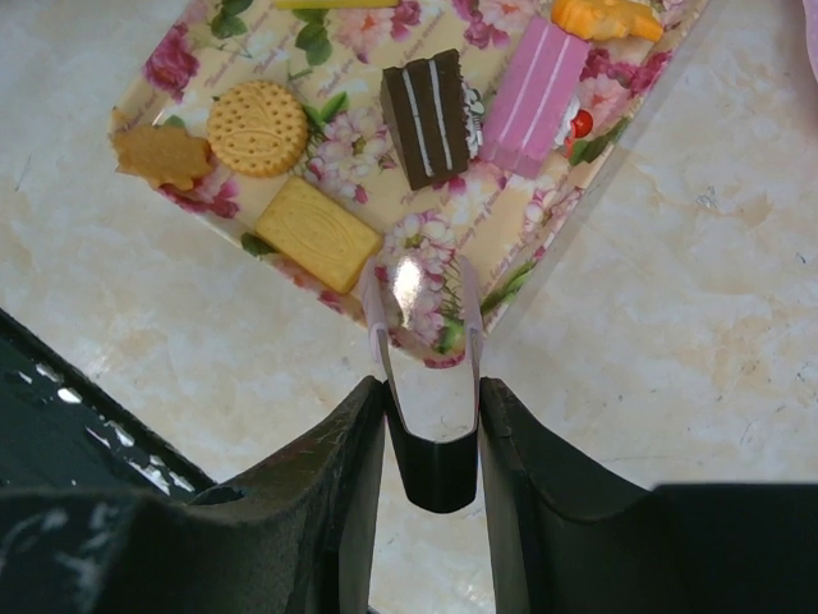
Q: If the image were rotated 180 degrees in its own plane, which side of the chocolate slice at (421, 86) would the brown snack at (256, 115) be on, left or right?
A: right
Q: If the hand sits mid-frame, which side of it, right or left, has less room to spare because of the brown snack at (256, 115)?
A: left
